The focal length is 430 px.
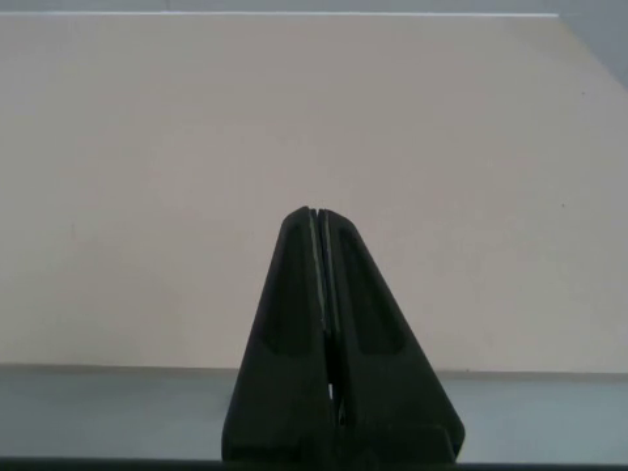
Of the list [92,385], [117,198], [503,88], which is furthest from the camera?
[503,88]

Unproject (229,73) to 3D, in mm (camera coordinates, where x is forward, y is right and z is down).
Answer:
(552, -110, -211)

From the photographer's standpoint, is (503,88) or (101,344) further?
(503,88)

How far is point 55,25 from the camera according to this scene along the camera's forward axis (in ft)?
2.037

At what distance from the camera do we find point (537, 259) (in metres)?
0.371

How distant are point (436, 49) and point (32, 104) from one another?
0.537 metres

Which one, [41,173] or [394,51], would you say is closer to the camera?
[41,173]

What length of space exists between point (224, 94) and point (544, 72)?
1.365ft

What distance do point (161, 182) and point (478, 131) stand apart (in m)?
0.348

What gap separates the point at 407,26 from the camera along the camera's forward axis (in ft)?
2.171

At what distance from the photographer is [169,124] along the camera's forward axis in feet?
1.556

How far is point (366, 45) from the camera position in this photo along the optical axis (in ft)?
2.028

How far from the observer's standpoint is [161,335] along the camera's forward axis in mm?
314

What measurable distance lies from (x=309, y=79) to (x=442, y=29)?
25.1 cm

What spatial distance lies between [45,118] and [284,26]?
1.205ft

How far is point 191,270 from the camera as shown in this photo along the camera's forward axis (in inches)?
13.84

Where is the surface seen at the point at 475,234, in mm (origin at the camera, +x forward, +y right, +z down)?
(389, 142, -1)

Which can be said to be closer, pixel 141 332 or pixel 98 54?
pixel 141 332

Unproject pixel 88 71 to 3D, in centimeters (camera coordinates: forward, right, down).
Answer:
(53.9, -29.5, -21.5)

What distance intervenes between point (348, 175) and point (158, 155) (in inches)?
7.83

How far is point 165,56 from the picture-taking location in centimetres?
57.3

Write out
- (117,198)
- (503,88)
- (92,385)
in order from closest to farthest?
(92,385) < (117,198) < (503,88)

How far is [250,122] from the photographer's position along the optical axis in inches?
19.15
